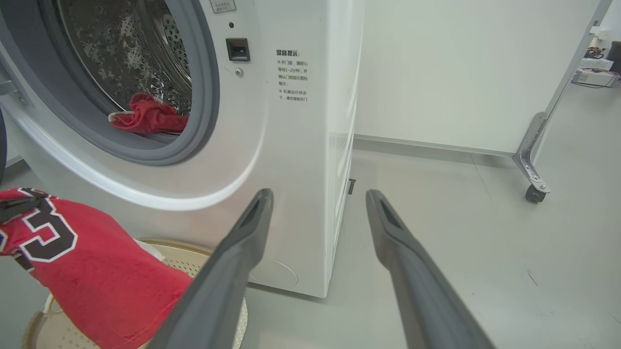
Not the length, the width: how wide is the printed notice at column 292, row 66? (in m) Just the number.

0.028

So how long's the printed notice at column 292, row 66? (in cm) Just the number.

4.4

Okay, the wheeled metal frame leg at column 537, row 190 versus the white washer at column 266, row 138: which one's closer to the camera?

white washer

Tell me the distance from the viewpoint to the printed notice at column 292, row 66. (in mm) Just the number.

208

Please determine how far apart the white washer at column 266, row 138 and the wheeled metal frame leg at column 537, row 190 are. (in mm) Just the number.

839

